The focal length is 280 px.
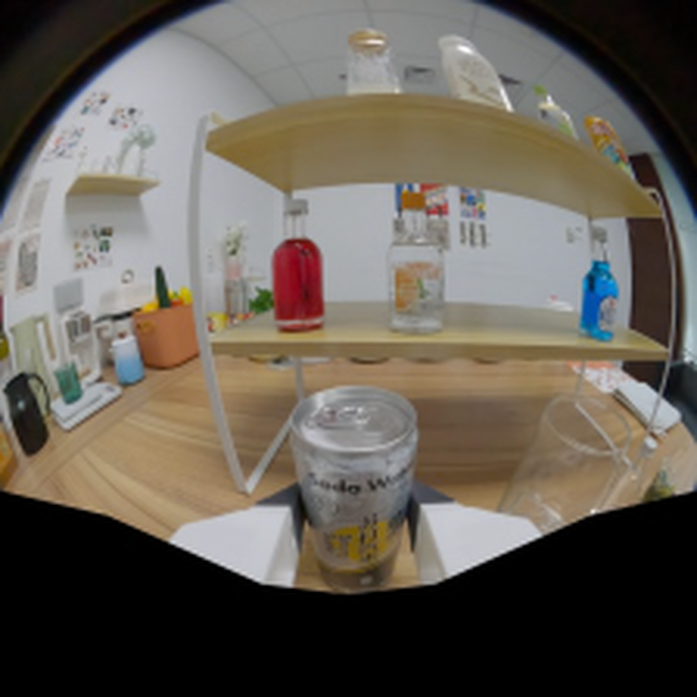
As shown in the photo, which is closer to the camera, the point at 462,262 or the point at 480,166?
the point at 480,166

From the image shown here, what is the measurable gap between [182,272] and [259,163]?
1069mm

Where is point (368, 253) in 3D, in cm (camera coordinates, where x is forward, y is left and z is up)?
(187.7, -14.4, 70.0)

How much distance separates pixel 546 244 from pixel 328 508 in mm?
2364

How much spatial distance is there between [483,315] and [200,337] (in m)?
0.25

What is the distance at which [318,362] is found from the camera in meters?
0.60

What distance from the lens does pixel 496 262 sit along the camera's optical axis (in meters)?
1.74

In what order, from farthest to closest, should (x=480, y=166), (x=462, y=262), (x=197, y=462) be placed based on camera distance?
(x=462, y=262) > (x=197, y=462) > (x=480, y=166)

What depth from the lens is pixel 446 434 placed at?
0.32 metres

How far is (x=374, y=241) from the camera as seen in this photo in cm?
184.2

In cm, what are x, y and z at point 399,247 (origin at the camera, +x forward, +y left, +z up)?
(16.6, -3.3, 6.7)

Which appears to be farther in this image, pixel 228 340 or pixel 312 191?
pixel 312 191

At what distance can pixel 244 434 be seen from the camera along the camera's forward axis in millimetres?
335

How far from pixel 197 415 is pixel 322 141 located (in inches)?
15.92

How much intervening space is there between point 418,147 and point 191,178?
19.0 centimetres

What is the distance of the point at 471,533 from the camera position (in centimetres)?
6.5

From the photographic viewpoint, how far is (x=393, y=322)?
0.18 m

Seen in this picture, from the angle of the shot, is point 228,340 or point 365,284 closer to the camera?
point 228,340

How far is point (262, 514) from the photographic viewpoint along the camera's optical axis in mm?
85

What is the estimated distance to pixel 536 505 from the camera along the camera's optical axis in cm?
9.5

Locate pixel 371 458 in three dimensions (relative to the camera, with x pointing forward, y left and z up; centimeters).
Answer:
(9.0, -0.8, -3.8)

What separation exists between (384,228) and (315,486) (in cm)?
196.3

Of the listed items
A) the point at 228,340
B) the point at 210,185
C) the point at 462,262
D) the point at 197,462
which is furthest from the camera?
the point at 462,262
